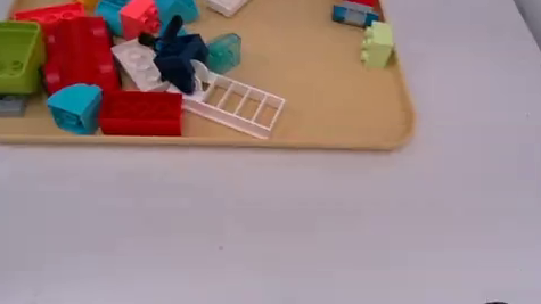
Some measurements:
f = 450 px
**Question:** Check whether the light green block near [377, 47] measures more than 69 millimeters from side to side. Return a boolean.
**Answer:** false

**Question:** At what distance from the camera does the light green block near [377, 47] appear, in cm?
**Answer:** 42.1 centimeters

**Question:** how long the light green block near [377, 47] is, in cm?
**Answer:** 4.2 centimeters

